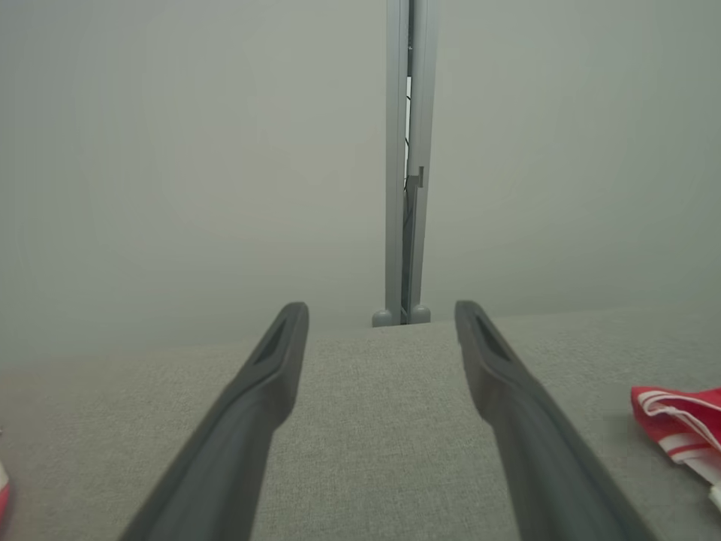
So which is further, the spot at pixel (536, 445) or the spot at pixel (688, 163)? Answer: The spot at pixel (688, 163)
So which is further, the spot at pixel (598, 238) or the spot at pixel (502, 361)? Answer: The spot at pixel (598, 238)
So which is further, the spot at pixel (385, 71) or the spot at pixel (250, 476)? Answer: The spot at pixel (385, 71)
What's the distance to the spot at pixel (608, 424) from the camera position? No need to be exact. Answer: 24 centimetres
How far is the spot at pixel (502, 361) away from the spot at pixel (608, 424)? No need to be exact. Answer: 24 centimetres
